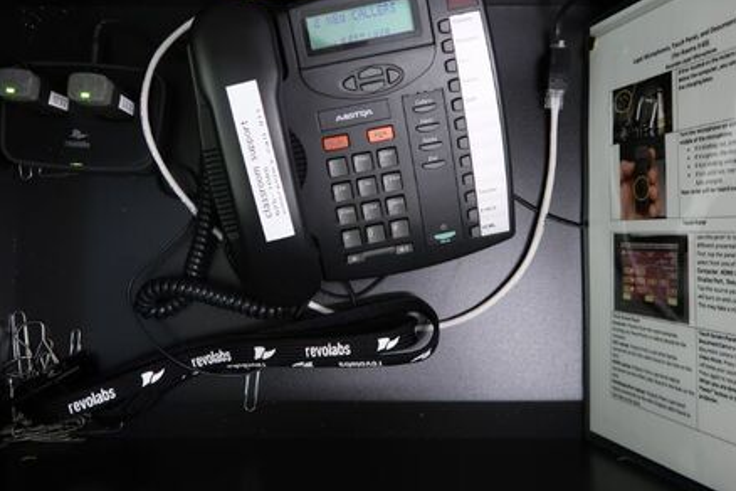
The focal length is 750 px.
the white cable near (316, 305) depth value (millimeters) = 547
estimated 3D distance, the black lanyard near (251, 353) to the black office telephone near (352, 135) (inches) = 6.5
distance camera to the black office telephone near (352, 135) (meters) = 0.489
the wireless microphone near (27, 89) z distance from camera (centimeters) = 48.8
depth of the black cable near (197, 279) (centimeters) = 53.2
